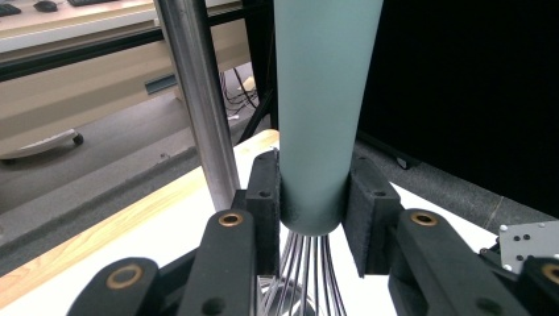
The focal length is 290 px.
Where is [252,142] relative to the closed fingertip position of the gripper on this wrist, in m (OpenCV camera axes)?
(-0.069, -0.041, 0.508)

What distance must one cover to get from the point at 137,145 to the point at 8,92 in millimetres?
674

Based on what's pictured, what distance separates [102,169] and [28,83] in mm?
567

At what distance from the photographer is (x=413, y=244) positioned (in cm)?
6.3

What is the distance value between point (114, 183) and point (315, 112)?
1.634m

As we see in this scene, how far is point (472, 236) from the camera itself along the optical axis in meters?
0.399

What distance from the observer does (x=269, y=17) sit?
1252 mm

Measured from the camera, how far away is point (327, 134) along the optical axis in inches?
3.09

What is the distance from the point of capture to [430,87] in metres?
1.063

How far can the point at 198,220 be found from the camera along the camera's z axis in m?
0.451

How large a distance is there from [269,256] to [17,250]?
1.584m

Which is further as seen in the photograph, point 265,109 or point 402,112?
point 265,109

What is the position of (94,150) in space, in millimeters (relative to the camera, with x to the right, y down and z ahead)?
(-1098, -44, 1683)

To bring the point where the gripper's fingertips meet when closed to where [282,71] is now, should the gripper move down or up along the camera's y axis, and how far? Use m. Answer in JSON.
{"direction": "up", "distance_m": 0.030}

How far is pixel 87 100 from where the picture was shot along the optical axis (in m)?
1.261

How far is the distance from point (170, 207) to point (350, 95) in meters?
0.459

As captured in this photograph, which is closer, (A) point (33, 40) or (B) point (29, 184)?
(A) point (33, 40)

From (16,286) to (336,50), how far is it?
54.3 centimetres

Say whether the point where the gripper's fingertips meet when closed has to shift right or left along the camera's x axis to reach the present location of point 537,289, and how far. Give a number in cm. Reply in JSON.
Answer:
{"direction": "right", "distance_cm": 4.0}

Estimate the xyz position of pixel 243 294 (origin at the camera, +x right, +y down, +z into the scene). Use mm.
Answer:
(-6, 23, 49)

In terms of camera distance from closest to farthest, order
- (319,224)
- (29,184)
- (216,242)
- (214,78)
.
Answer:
1. (216,242)
2. (319,224)
3. (214,78)
4. (29,184)

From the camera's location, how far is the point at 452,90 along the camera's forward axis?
101.4 centimetres

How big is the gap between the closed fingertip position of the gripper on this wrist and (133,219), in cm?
45.5

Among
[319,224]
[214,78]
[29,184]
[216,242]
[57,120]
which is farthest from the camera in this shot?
[29,184]

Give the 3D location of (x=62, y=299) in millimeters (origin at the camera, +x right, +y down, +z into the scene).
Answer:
(-277, 181, 363)

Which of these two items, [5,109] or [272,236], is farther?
[5,109]

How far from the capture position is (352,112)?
0.078 m
